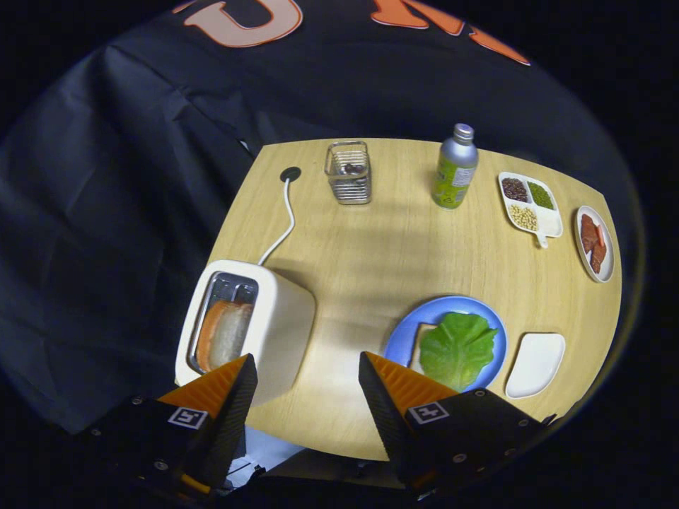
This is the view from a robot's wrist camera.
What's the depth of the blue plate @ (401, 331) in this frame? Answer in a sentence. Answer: The blue plate @ (401, 331) is at a depth of 32.4 centimeters.
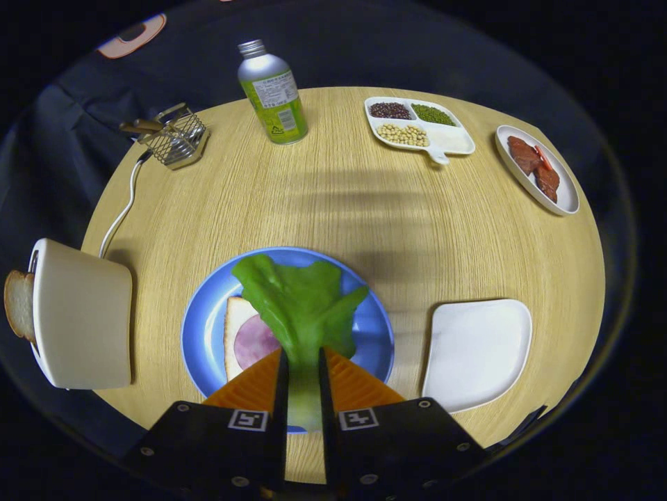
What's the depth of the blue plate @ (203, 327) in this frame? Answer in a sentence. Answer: The blue plate @ (203, 327) is at a depth of 20.0 centimeters.
